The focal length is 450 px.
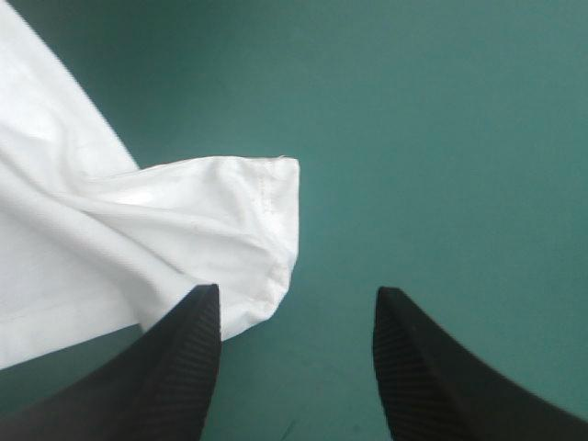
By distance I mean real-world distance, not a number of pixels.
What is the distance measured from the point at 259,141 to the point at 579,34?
0.763 ft

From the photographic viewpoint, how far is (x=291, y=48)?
0.893 ft

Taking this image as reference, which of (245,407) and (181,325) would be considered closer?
(181,325)

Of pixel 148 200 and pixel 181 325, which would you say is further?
pixel 148 200

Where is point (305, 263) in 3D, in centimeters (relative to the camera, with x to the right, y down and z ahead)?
(0.7, 3.6, 25.7)

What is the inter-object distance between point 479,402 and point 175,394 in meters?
0.051

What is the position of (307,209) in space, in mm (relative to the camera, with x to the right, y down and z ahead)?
(9, 6, 262)

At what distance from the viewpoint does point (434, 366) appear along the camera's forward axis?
0.267ft

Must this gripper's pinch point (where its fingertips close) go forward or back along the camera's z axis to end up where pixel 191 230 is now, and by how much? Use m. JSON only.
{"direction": "forward", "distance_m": 0.115}

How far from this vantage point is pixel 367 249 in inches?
10.43

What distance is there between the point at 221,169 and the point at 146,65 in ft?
0.237

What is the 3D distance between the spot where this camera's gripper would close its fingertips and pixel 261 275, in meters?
0.126

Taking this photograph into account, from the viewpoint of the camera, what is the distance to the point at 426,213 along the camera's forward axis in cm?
27.5

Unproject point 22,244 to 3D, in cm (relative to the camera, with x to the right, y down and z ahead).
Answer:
(-13.7, 2.3, 23.2)

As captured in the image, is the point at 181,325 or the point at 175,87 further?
the point at 175,87

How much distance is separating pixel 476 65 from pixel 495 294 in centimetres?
14.4

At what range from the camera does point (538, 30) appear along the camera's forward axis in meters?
0.305

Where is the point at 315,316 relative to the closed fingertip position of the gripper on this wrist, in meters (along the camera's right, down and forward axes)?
(0.012, 0.034, 0.132)

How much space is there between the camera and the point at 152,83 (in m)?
0.255

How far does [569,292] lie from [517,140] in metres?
0.100

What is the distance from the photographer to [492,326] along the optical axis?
0.896 feet

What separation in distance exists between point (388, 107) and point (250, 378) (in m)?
0.176

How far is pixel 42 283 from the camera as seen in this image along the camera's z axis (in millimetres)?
232

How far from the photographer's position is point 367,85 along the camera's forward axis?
279 millimetres

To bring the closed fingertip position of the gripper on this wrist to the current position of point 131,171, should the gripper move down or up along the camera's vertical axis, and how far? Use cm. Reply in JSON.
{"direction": "up", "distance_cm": 4.7}
